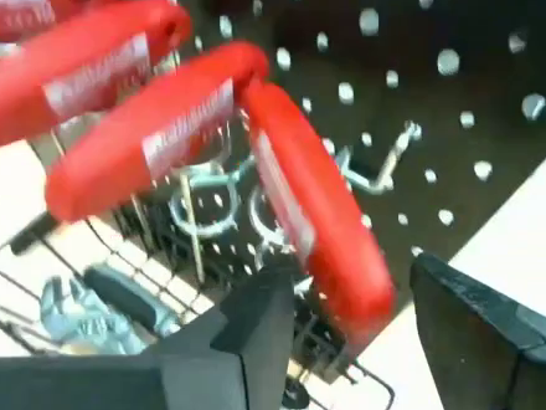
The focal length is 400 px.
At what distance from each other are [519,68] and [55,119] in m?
0.131

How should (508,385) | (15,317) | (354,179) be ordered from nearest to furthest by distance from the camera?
(508,385) < (354,179) < (15,317)

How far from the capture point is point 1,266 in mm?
364

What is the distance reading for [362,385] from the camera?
0.310m

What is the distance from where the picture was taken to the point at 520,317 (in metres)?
0.064

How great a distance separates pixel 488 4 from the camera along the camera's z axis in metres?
0.089

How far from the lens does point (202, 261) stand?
29.0 centimetres

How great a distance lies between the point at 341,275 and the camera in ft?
0.294

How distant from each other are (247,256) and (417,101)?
0.159 m

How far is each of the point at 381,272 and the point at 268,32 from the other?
0.088m

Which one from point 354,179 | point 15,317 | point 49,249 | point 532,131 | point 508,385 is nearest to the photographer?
point 508,385

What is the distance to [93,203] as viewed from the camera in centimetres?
10.8

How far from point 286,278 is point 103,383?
0.054 m

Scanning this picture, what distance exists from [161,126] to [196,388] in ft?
0.259

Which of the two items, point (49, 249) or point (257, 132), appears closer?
point (257, 132)

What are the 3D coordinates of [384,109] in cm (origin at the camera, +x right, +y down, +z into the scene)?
(3.5, -3.0, 12.3)

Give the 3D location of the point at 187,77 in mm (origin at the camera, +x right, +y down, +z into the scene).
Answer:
(-23, -35, 114)

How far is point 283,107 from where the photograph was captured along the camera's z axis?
111 mm

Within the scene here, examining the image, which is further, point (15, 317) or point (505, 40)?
point (15, 317)

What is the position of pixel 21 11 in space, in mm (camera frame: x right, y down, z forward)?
(-81, -62, 137)

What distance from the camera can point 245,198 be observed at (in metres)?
0.206

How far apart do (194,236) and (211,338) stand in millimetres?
210

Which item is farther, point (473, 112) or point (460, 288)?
point (473, 112)
